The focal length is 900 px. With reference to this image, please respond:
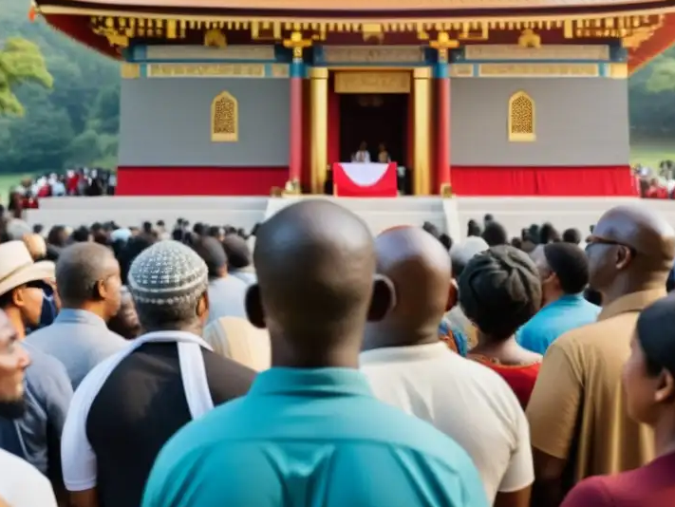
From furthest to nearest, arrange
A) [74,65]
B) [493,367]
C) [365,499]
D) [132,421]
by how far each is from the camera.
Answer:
1. [74,65]
2. [493,367]
3. [132,421]
4. [365,499]

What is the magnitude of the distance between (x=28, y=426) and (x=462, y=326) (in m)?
2.52

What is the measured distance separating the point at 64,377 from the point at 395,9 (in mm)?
15027

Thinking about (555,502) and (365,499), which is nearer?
(365,499)

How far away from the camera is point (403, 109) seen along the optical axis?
22.4 meters

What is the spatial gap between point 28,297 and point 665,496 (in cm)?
298

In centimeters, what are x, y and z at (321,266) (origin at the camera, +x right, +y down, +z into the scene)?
(-3, 2, 160)

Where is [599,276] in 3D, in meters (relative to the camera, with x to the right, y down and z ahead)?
(0.91, 0.08, 3.09)

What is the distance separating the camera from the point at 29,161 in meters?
52.2

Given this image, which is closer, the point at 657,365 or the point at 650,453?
the point at 657,365

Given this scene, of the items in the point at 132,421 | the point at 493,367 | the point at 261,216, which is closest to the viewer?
the point at 132,421

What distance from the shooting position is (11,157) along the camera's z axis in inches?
2040

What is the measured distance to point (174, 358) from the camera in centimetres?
260

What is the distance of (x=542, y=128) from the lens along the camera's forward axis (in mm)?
18893

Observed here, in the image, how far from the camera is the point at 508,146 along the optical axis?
19088 millimetres

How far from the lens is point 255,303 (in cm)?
176

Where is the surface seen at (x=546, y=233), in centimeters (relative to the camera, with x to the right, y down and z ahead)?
(222, -22, 948)

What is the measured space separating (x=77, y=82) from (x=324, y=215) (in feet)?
189

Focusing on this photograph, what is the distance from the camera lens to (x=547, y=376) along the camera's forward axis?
9.11ft

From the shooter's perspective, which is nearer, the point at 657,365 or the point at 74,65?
the point at 657,365

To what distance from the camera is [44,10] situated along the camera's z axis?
17.2 m

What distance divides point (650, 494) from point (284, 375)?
27.6 inches

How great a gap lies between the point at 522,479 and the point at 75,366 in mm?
1878
